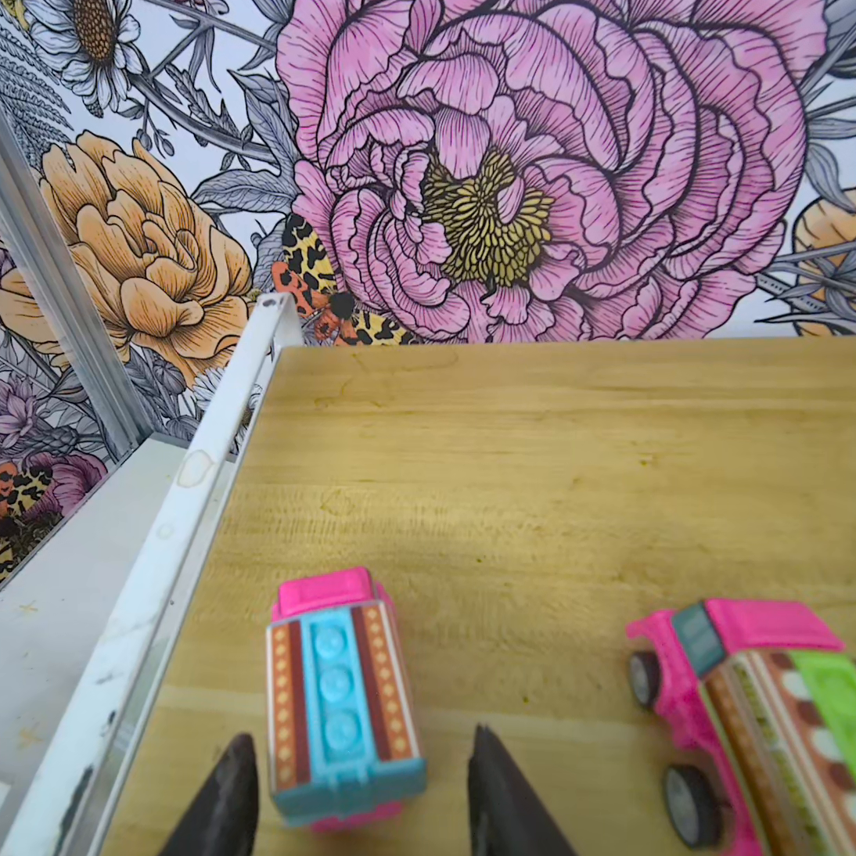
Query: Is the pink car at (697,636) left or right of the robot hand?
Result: Right
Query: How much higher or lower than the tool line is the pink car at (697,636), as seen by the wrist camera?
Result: Up 1.4 centimeters
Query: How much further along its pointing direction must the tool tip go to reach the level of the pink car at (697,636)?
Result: 1.4 centimeters
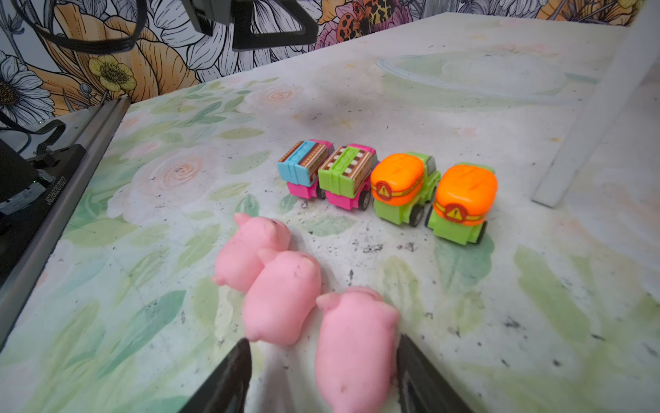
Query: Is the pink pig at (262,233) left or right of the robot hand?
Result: Left
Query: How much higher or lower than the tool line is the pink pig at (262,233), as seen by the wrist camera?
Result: Up 2.4 centimeters
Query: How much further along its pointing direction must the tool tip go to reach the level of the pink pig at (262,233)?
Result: 4.8 centimeters
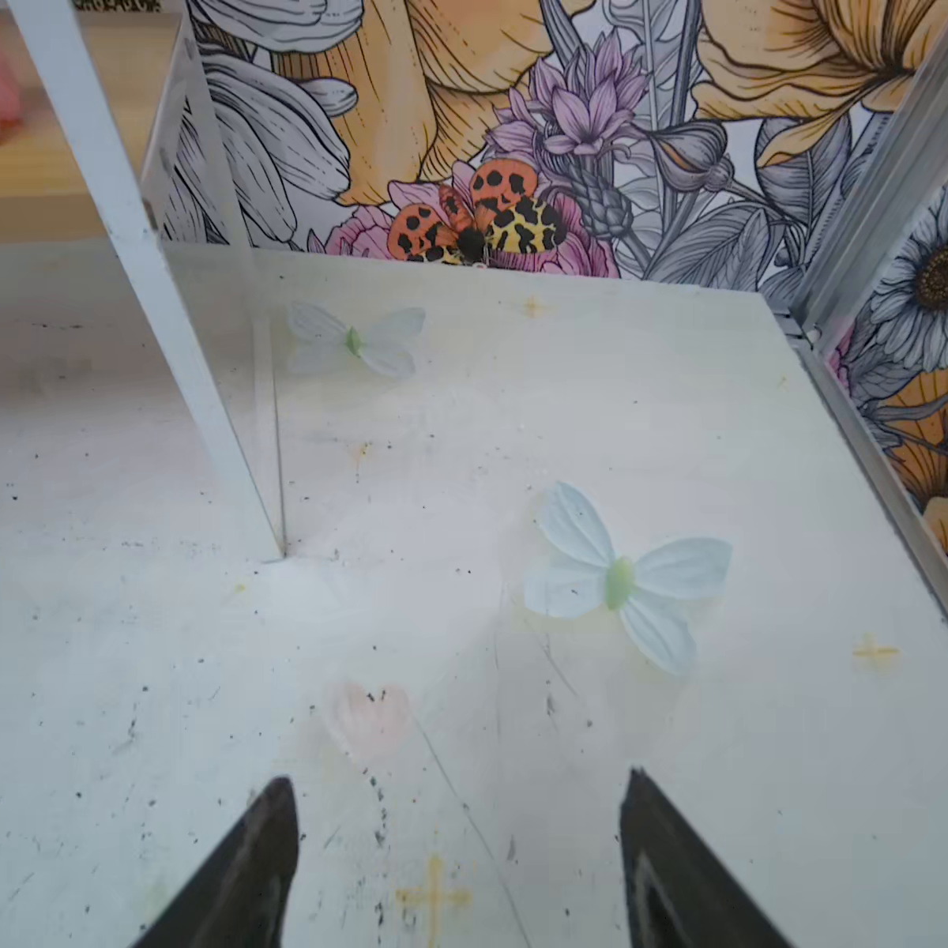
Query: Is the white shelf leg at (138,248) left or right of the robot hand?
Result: Left
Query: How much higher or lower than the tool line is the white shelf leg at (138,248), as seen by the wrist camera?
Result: Up 8.0 centimeters
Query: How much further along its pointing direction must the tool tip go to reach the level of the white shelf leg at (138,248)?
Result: 10.3 centimeters
